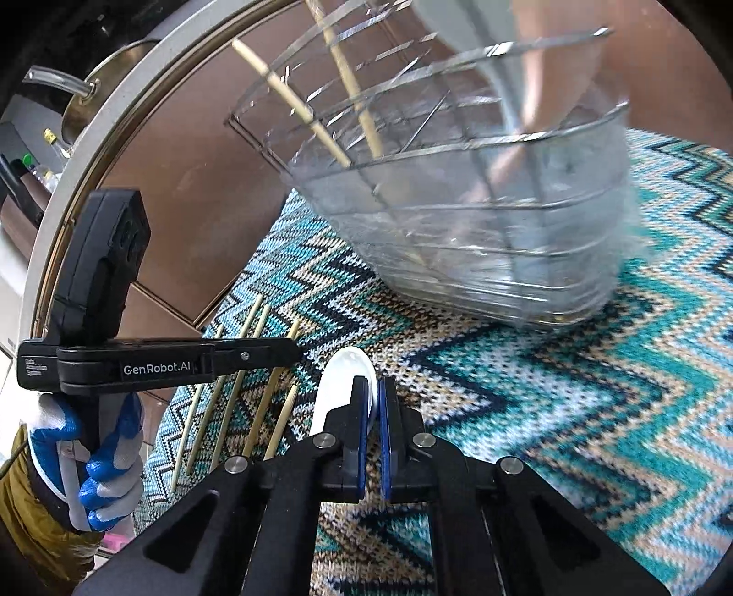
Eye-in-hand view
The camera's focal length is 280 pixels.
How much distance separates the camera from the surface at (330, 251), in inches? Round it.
9 in
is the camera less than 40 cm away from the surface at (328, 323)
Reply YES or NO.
YES
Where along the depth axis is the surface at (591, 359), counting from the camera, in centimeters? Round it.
9 cm
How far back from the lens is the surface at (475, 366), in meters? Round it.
0.12 m
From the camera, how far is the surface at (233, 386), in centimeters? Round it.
20 cm
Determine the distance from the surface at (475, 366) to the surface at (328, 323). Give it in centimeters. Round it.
10 cm
